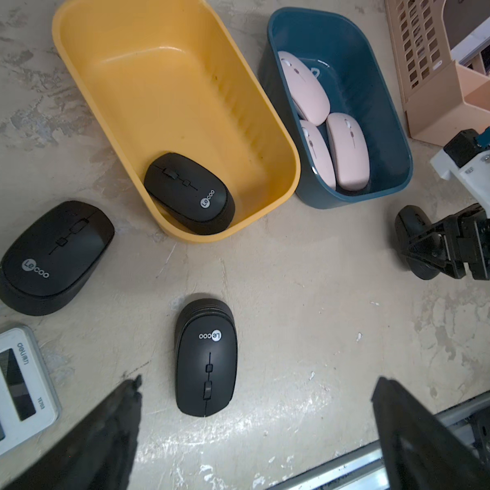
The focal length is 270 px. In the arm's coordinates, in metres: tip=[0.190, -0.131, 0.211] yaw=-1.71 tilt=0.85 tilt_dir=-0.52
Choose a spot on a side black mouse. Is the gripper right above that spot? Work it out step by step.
Side black mouse: pixel (54, 257)
Going straight down, the gripper lands at: (192, 355)
Error right in the image ≈ -0.116 m
Error up in the image ≈ 0.075 m
Image right, in the arm's axes = (cos(yaw), sin(yaw)) = (cos(-1.71), sin(-1.71)) = (-0.139, -0.990)
Image up, in the arm's axes = (-sin(yaw), cos(yaw)) = (0.990, -0.139)
Move = error right × image right + error up × image up = -0.116 × (-0.139, -0.990) + 0.075 × (0.990, -0.139) = (0.090, 0.104) m
Goal = tip + move = (0.190, -0.131) + (0.090, 0.104) = (0.280, -0.027) m
Distance to move = √(0.090² + 0.104²) = 0.138 m
Lined up (within 0.02 m)? 0.138 ≥ 0.02, so no
